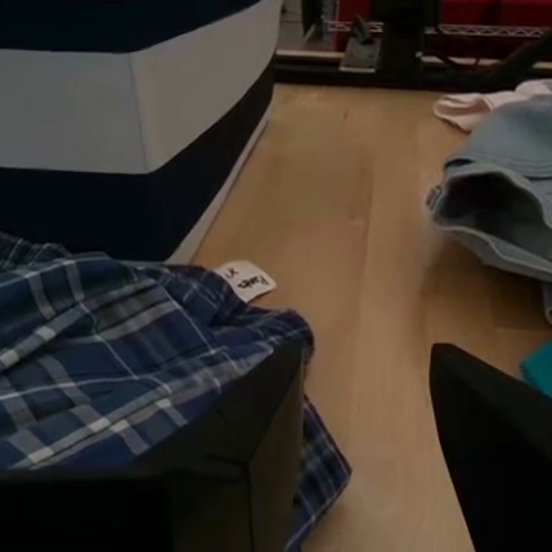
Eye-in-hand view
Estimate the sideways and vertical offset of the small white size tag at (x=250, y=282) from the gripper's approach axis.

Left by 0.06 m; down by 0.06 m

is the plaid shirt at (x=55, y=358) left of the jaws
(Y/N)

Y

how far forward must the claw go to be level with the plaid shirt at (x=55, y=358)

Approx. 0.06 m

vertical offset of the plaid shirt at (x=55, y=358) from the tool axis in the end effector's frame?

Down by 0.03 m

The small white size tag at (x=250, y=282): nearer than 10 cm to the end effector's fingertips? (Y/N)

N

